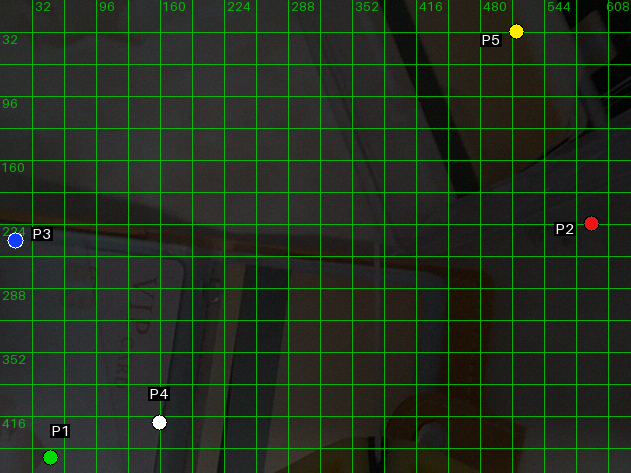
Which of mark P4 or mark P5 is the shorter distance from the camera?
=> mark P5
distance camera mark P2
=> 0.152 m
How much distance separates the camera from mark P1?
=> 0.163 m
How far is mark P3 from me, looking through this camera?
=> 0.170 m
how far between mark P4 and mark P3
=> 0.065 m
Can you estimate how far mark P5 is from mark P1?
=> 0.158 m
